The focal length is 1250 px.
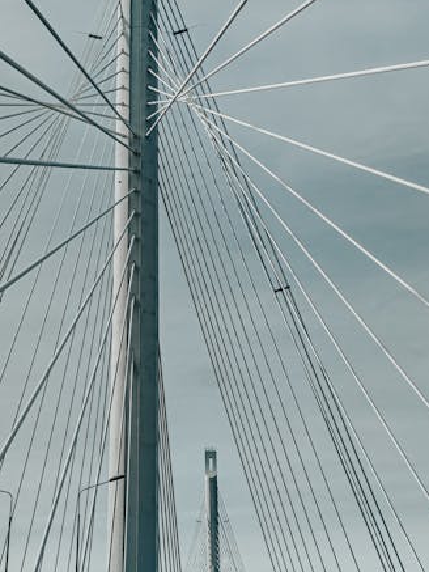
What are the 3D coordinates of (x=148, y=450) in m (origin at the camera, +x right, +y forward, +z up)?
(-1.55, 29.31, -3.85)

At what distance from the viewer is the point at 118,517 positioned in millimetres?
28219

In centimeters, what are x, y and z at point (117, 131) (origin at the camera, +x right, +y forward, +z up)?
(-227, 2919, 360)

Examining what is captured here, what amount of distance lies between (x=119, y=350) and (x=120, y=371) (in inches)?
19.5

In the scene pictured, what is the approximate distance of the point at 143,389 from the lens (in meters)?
29.7

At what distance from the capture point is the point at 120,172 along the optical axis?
30.1m

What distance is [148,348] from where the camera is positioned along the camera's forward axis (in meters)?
30.0

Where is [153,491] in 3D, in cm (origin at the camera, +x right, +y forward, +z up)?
(-142, 2928, -479)

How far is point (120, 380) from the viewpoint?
96.7 feet

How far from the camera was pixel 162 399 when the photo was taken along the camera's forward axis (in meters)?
30.7

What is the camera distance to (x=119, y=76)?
98.0 feet

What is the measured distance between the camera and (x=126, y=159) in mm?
29755

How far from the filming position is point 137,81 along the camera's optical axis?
2971cm
